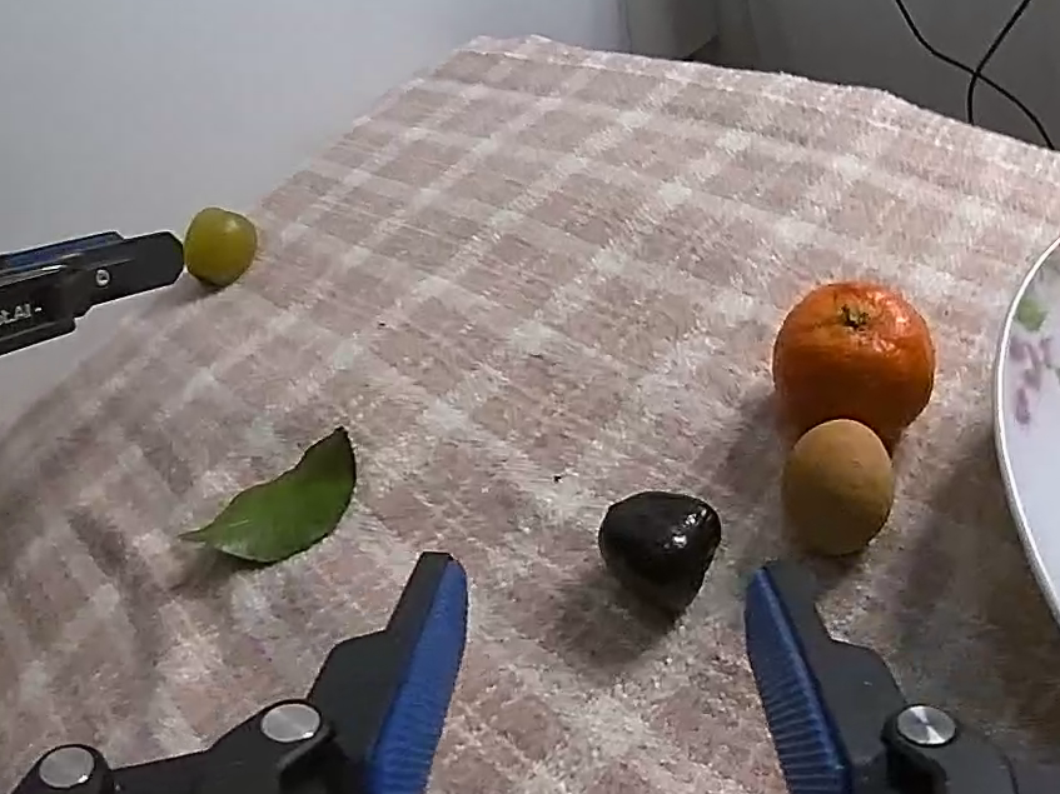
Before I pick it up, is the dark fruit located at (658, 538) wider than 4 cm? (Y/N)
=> N.
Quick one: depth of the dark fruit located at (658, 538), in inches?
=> About 6.2 in.
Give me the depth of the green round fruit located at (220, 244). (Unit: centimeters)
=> About 29.4 cm from the camera.
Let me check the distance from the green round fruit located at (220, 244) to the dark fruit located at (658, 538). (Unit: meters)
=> I'd say 0.237 m.
